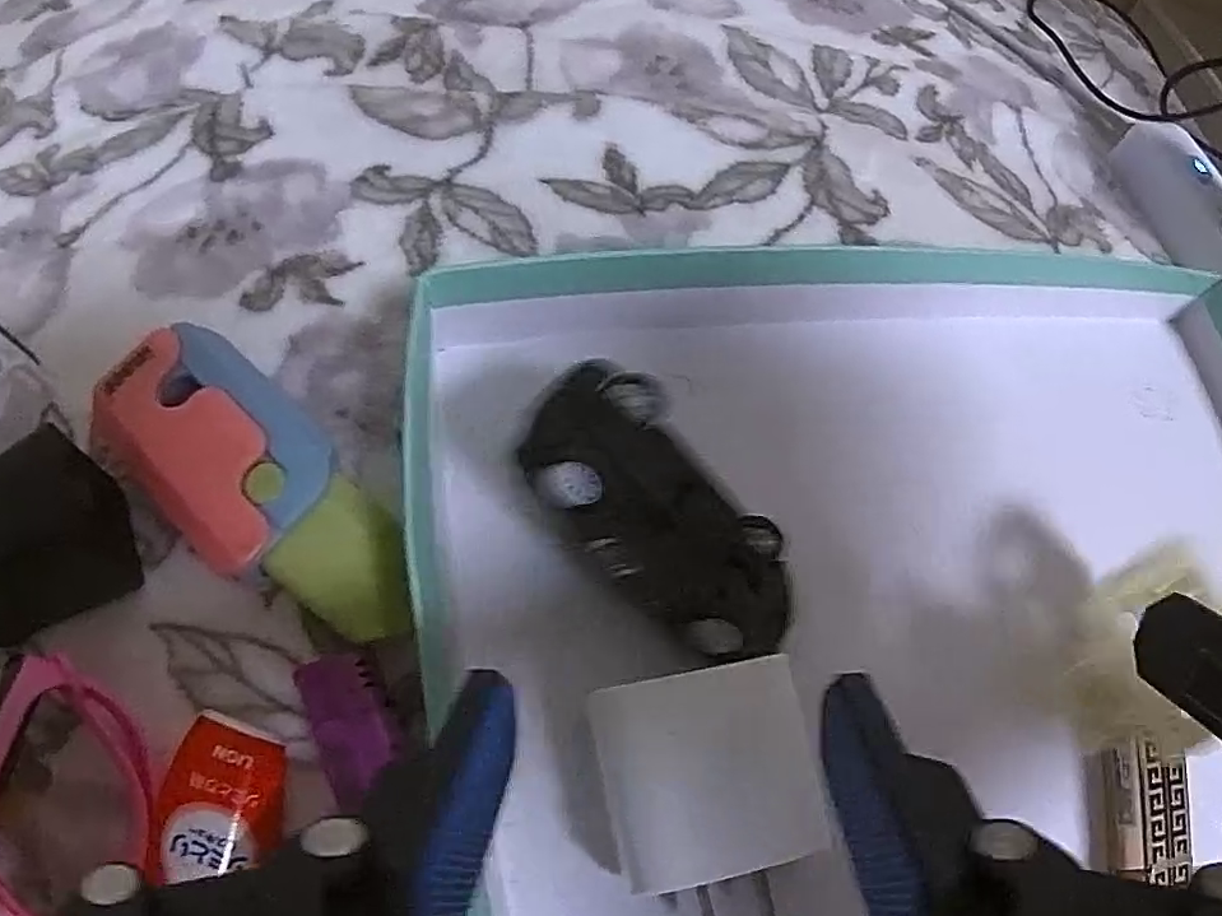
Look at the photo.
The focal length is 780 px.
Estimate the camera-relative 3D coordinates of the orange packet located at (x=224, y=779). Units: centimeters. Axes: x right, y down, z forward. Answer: -8.7, 5.9, 13.1
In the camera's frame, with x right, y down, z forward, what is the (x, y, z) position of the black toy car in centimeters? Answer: 0.1, 1.0, 16.2
